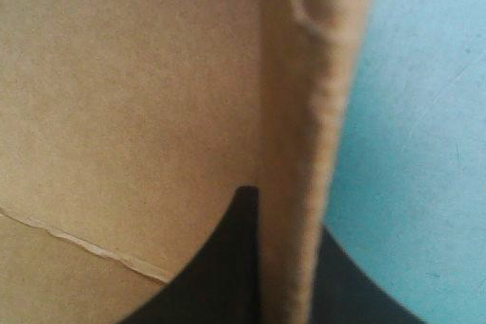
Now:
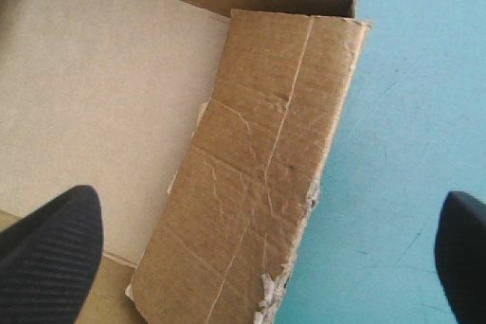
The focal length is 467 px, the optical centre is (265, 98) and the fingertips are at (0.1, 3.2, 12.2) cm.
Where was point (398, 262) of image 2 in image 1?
[480, 287]
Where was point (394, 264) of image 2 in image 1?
[475, 290]
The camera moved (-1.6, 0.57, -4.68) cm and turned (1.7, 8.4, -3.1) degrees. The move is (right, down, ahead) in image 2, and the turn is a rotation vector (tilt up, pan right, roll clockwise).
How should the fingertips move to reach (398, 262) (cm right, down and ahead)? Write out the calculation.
In image 1: (480, 287)
Lens distortion: small
Without the rotation = (480, 287) rotated by (-1.7, -8.4, 3.1) degrees = (394, 302)
Parallax in y = 302 - 262 = 40 px
Pixels from centre = 302 - 98 = 204 px
Depth = (focal length × move down - pixels from centre × move ahead) / parallax = (467 × 0.57 - 204 × (-4.68)) / 40 = (266.19 - (-954.72)) / 40 = 1220.91 / 40 = 30.5 cm
Right of the camera = (x - centre x) × depth / focal length = (398 - 265) × 30.5 / 467 = 8.7 cm
Down from the camera = (y - centre y) × depth / focal length = (262 - 98) × 30.5 / 467 = 10.7 cm
Offset = (right, down, depth) - fingertips = (8.7, 10.7, 30.5) - (0.1, 3.2, 12.2) = (8.6, 7.5, 18.3) cm
Would the fingertips close on that exact spot? no
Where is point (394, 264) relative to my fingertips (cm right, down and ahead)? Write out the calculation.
In image 1: (475, 290)
Lens distortion: small
Without the rotation = (475, 290) rotated by (-1.7, -8.4, 3.1) degrees = (389, 305)
Parallax in y = 305 - 264 = 41 px
Pixels from centre = 305 - 98 = 207 px
Depth = (focal length × move down - pixels from centre × move ahead) / parallax = (467 × 0.57 - 207 × (-4.68)) / 41 = (266.19 - (-968.76)) / 41 = 1234.95 / 41 = 30.1 cm
Right of the camera = (x - centre x) × depth / focal length = (394 - 265) × 30.1 / 467 = 8.3 cm
Down from the camera = (y - centre y) × depth / focal length = (264 - 98) × 30.1 / 467 = 10.7 cm
Offset = (right, down, depth) - fingertips = (8.3, 10.7, 30.1) - (0.1, 3.2, 12.2) = (8.2, 7.5, 17.9) cm
Would the fingertips close on that exact spot? no
